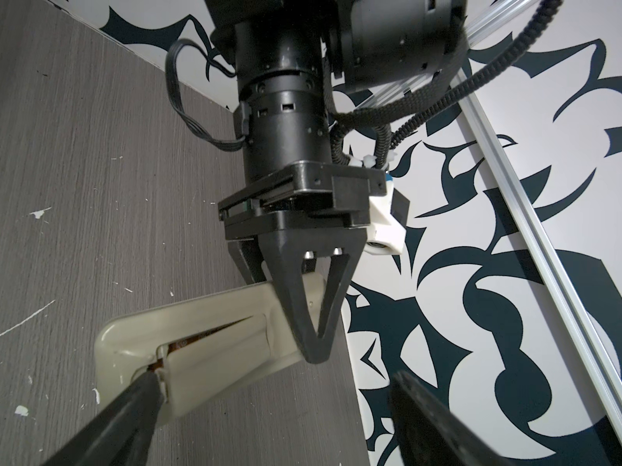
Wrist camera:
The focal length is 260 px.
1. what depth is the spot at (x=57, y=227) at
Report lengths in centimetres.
Approximately 27.4 centimetres.
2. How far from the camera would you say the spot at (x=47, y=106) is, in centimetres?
Approximately 30.4 centimetres.
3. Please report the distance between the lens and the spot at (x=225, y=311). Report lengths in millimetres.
Approximately 130 millimetres.
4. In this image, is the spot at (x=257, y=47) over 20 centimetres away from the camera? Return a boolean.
False
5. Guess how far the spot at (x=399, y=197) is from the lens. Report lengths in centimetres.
Approximately 22.3 centimetres.
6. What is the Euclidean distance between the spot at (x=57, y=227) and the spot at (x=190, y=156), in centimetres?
Approximately 24.2 centimetres.
